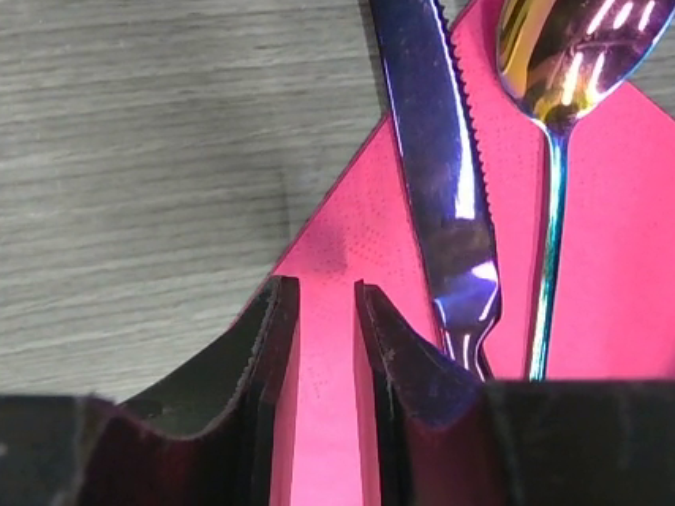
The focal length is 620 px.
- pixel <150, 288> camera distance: 16 cm
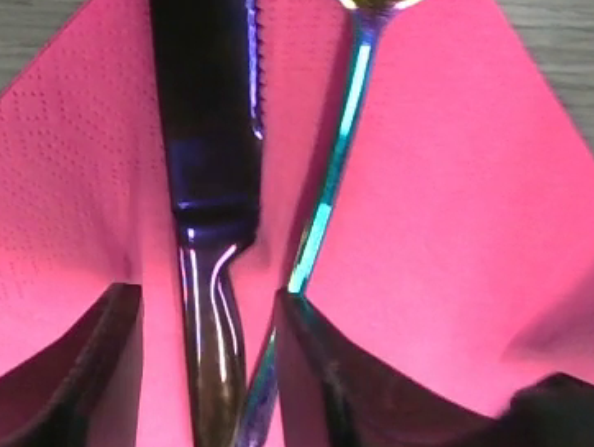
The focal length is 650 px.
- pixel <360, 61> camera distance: 12 cm
